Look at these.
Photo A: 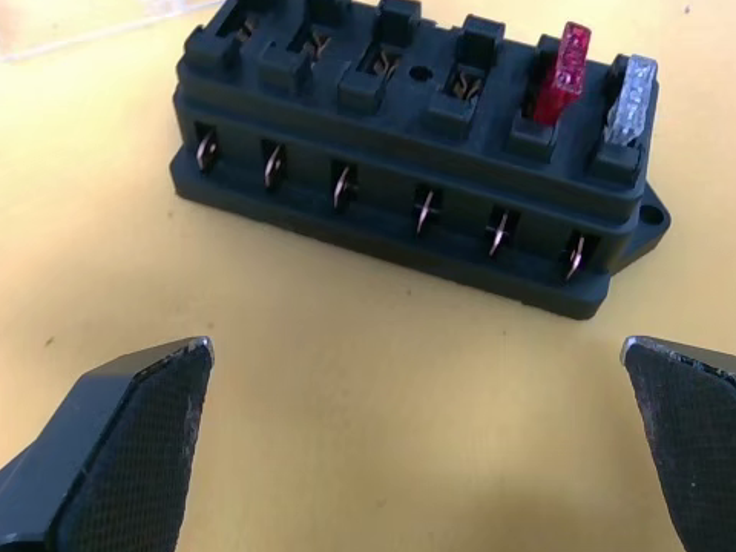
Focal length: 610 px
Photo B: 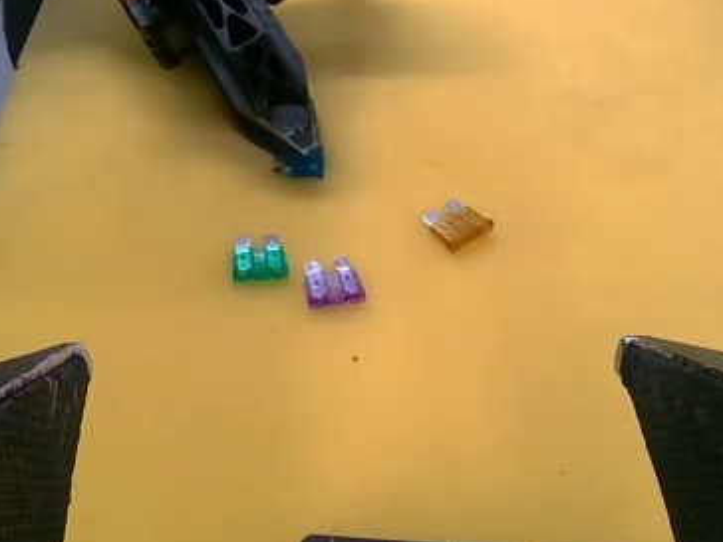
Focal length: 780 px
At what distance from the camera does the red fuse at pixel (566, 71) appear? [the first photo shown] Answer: 10.8 cm.
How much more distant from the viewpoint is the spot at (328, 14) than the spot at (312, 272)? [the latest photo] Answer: 10.6 cm.
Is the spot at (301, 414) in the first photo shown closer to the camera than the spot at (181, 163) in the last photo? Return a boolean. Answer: True
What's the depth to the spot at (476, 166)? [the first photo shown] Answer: 10.8 cm.
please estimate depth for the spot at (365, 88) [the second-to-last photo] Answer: 10.6 cm.
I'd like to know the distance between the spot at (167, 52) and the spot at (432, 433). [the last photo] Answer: 20.4 cm.
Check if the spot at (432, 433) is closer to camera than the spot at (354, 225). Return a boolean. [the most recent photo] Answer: True
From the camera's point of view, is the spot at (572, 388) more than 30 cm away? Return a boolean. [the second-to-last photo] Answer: False
